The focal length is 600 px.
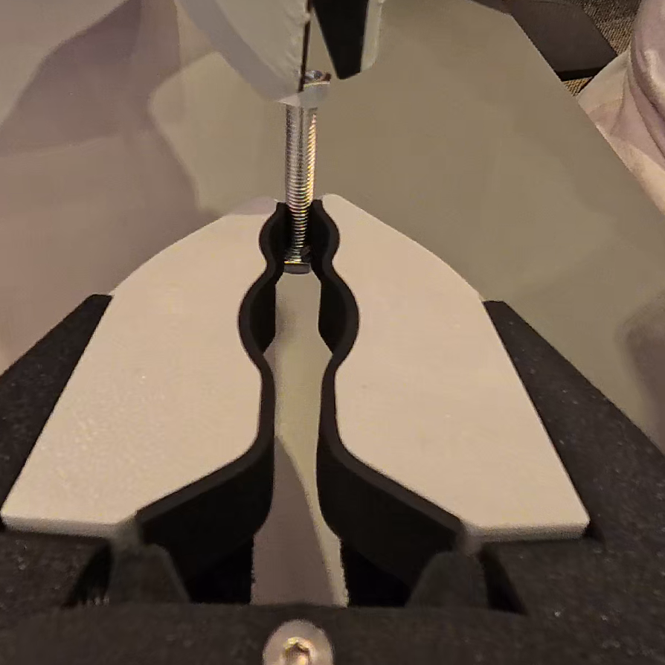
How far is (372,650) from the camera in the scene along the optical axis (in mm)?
55

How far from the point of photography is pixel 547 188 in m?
0.301

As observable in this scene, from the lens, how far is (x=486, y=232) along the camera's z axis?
0.285m

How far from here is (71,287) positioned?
0.793 ft

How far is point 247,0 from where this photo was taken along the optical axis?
3.24 inches

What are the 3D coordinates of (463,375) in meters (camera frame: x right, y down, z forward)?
(0.018, 0.004, 0.085)

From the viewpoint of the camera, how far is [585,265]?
0.942ft

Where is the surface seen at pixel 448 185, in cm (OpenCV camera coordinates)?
(5.7, -7.7, 29.3)

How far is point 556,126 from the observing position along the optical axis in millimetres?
319

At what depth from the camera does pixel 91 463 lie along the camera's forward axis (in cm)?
7.1

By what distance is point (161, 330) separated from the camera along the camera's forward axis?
8.9 cm
